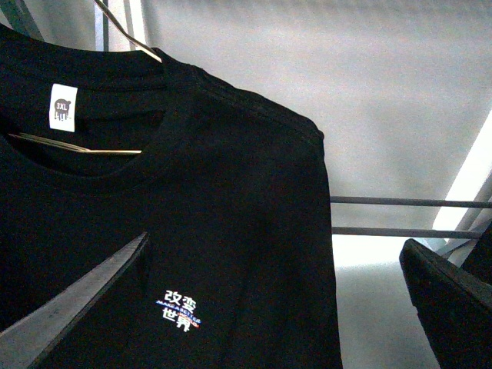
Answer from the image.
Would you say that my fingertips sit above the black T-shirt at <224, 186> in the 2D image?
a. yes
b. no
b. no
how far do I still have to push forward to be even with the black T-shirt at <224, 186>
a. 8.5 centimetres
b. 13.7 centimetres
b. 13.7 centimetres
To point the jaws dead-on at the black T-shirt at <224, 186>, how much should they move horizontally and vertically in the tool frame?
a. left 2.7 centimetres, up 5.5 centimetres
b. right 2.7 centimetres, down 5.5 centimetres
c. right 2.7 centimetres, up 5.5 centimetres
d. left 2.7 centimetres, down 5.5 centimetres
d. left 2.7 centimetres, down 5.5 centimetres
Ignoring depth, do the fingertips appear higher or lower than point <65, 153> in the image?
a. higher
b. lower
b. lower
